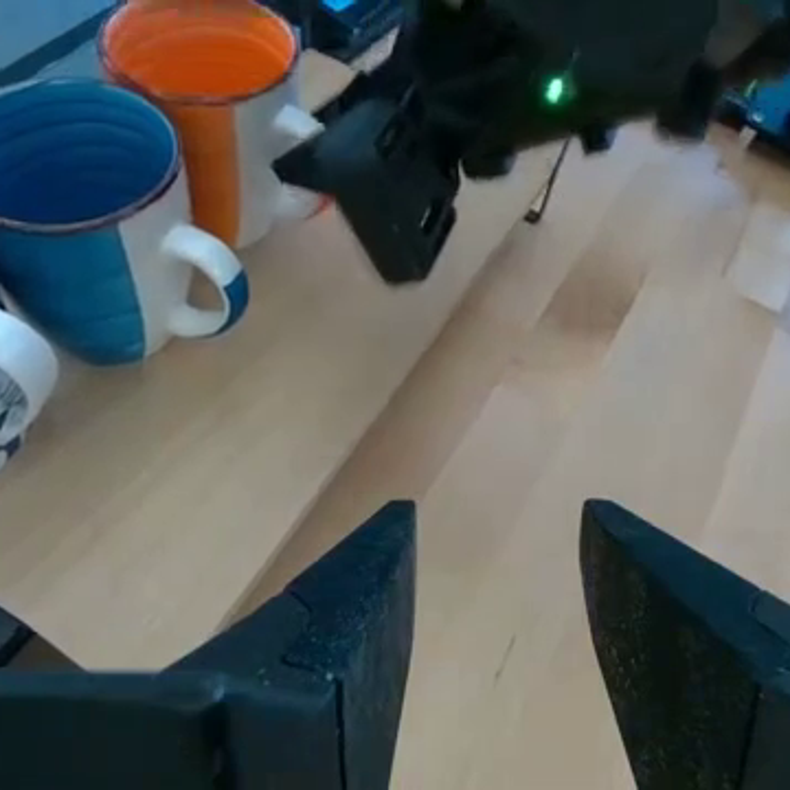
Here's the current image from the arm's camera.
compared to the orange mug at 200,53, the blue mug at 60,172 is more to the left in this shot.
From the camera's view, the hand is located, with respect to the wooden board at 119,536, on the right.
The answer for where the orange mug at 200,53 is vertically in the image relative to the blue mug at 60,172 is up.
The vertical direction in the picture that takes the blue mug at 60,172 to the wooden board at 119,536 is down.
